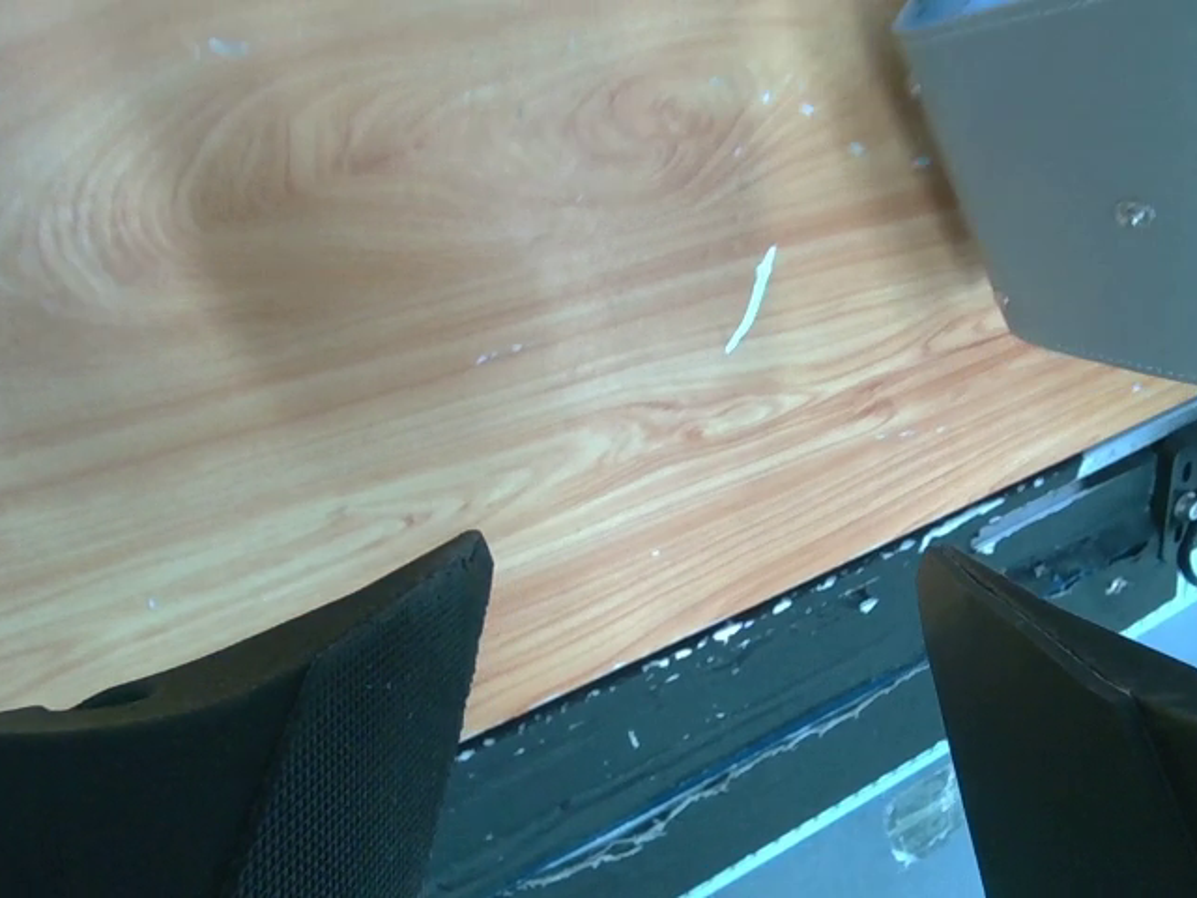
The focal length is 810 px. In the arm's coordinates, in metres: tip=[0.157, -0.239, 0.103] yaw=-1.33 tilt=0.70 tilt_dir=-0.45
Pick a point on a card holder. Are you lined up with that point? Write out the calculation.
Card holder: at (1081, 92)
Where the gripper would land if lowered vertically: (549, 414)
Gap right in the image: about 0.102 m
Gap up in the image: about 0.084 m
Image right, in the arm's axes = (cos(yaw), sin(yaw)) = (cos(-1.33), sin(-1.33)) = (0.238, -0.971)
Image up, in the arm's axes = (-sin(yaw), cos(yaw)) = (0.971, 0.238)
Move = gap right * image right + gap up * image up = 0.102 * (0.238, -0.971) + 0.084 * (0.971, 0.238) = (0.106, -0.079) m
Target = tip + move = (0.157, -0.239) + (0.106, -0.079) = (0.263, -0.318) m
Distance to move = sqrt(0.106^2 + (-0.079)^2) = 0.132 m
Lined up (within 0.02 m)? 0.132 >= 0.02, so no
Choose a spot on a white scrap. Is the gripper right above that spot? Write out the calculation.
White scrap: at (762, 270)
Where the gripper would land if lowered vertically: (549, 414)
Gap right in the image: about 0.067 m
Gap up in the image: about 0.037 m
Image right, in the arm's axes = (cos(yaw), sin(yaw)) = (cos(-1.33), sin(-1.33)) = (0.238, -0.971)
Image up, in the arm's axes = (-sin(yaw), cos(yaw)) = (0.971, 0.238)
Move = gap right * image right + gap up * image up = 0.067 * (0.238, -0.971) + 0.037 * (0.971, 0.238) = (0.052, -0.056) m
Target = tip + move = (0.157, -0.239) + (0.052, -0.056) = (0.209, -0.295) m
Distance to move = sqrt(0.052^2 + (-0.056)^2) = 0.076 m
Lined up (within 0.02 m)? 0.076 >= 0.02, so no
